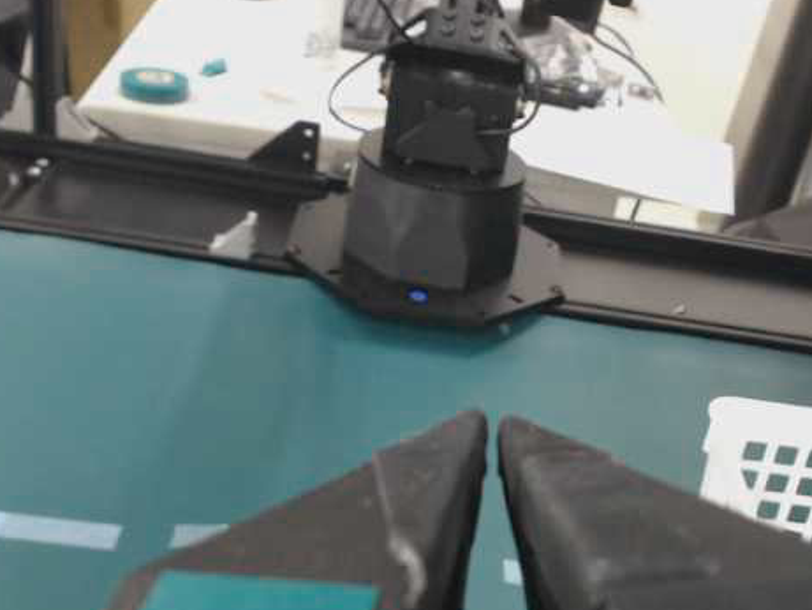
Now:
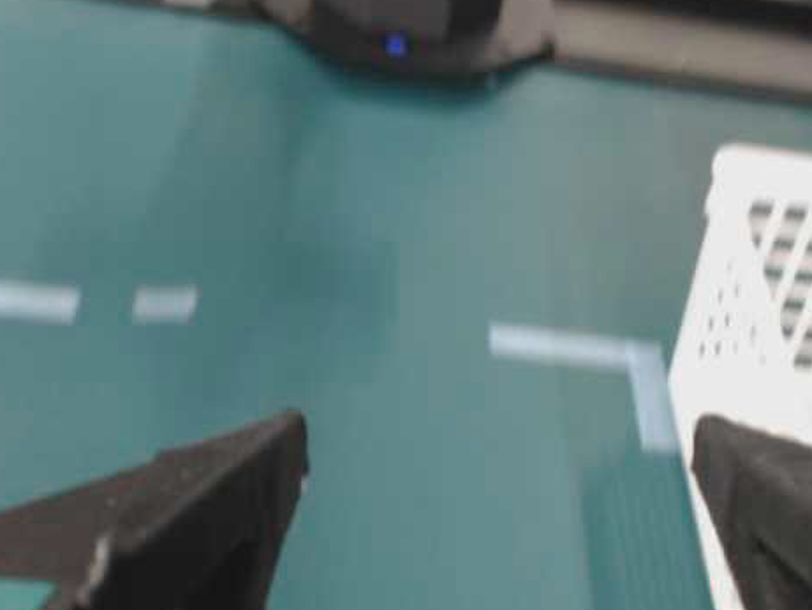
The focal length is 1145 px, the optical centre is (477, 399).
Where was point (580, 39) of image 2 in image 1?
[585, 290]
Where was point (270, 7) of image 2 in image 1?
[304, 260]
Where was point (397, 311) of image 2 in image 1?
hidden
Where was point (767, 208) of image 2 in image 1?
[760, 448]
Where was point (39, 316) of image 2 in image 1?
[83, 543]
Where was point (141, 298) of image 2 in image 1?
[178, 527]
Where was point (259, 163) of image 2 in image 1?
[291, 401]
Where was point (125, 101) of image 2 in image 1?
[169, 344]
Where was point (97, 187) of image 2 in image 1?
[141, 423]
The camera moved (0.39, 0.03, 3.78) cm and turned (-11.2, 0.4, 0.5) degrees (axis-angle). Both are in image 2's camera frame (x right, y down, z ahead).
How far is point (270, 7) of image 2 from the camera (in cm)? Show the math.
Same point in image 1: (304, 260)
Lens distortion: small
Corrected for the turn = (304, 260) rotated by (11.2, -0.4, -0.5) degrees = (286, 26)
Parallax in y = 26 - 7 = 19 px
Pixels from centre = 26 - 399 = -373 px
Depth = (focal length * move down - pixels from centre * move ahead) / parallax = (1145 * 0.03 - (-373) * 3.78) / 19 = (34.35 - (-1409.94)) / 19 = 1444.29 / 19 = 76.0 cm
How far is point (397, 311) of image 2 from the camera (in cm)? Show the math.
Same point in image 1: hidden, so can't triangulate
Depth by eye ~ 56.1 cm
